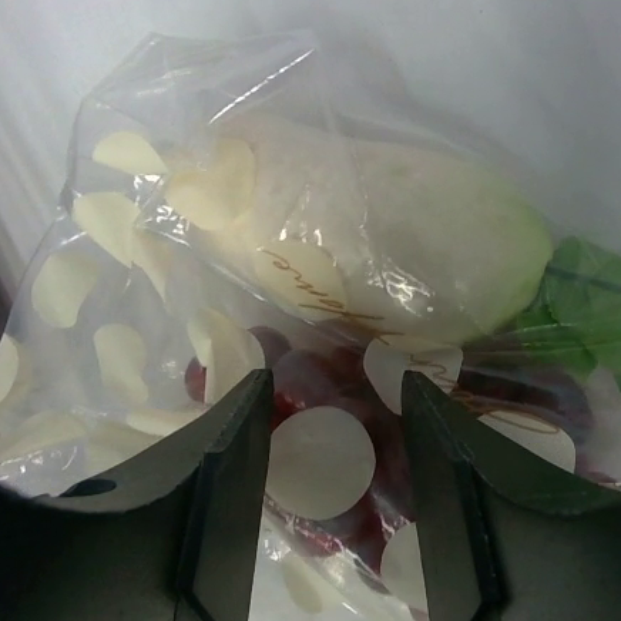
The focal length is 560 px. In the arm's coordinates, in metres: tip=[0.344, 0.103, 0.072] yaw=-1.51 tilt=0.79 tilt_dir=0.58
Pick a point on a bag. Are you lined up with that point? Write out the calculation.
Bag: pixel (324, 463)
Spot straight below the gripper: (341, 380)
Gap right in the image ≈ 0.001 m
Gap up in the image ≈ -0.019 m
Image right, in the arm's axes = (cos(yaw), sin(yaw)) = (cos(-1.51), sin(-1.51)) = (0.061, -0.998)
Image up, in the arm's axes = (-sin(yaw), cos(yaw)) = (0.998, 0.061)
Move = gap right × image right + gap up × image up = 0.001 × (0.061, -0.998) + (-0.019) × (0.998, 0.061) = (-0.019, -0.002) m
Goal = tip + move = (0.344, 0.103) + (-0.019, -0.002) = (0.325, 0.101) m
Distance to move = √((-0.019)² + (-0.002)²) = 0.019 m
Lined up (within 0.02 m)? 0.019 < 0.02, so yes
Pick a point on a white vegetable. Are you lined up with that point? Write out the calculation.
White vegetable: pixel (429, 237)
Spot straight below the gripper: (341, 380)
Gap right in the image ≈ 0.020 m
Gap up in the image ≈ 0.039 m
Image right, in the arm's axes = (cos(yaw), sin(yaw)) = (cos(-1.51), sin(-1.51)) = (0.061, -0.998)
Image up, in the arm's axes = (-sin(yaw), cos(yaw)) = (0.998, 0.061)
Move = gap right × image right + gap up × image up = 0.020 × (0.061, -0.998) + 0.039 × (0.998, 0.061) = (0.040, -0.018) m
Goal = tip + move = (0.344, 0.103) + (0.040, -0.018) = (0.384, 0.085) m
Distance to move = √(0.040² + (-0.018)²) = 0.044 m
Lined up (within 0.02 m)? 0.044 ≥ 0.02, so no
